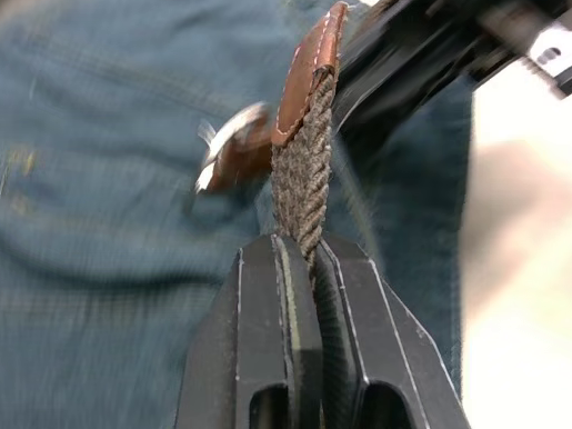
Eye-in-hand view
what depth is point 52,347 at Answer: 156 mm
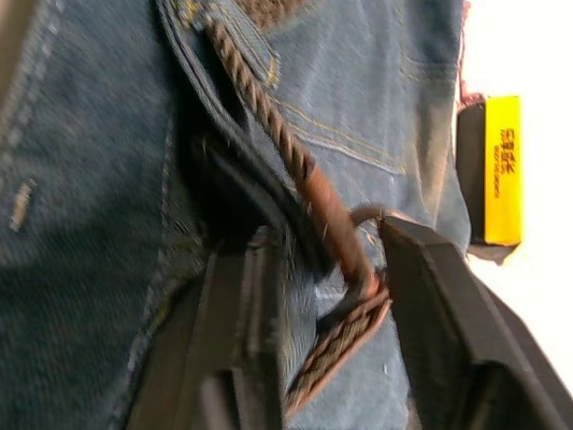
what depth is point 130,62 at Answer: 98 mm
